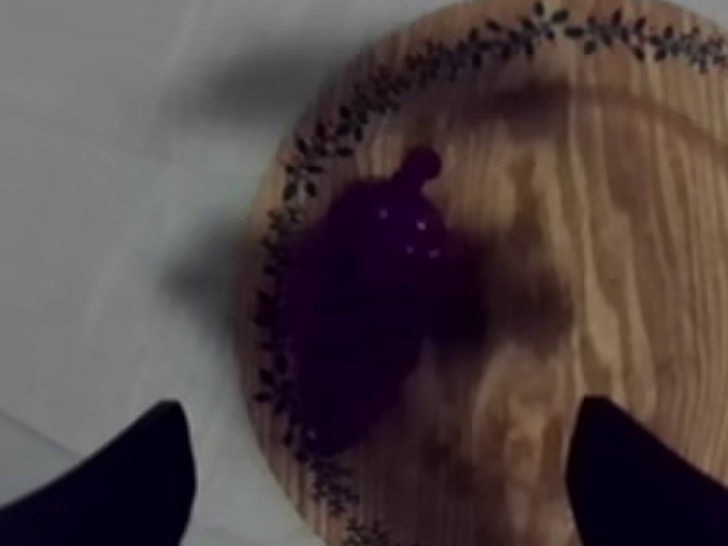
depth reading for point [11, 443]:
35.8 cm
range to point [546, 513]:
29.9 cm
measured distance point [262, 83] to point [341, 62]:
4.0 cm
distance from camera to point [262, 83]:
32.2 cm
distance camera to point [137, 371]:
33.9 cm
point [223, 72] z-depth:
32.5 cm
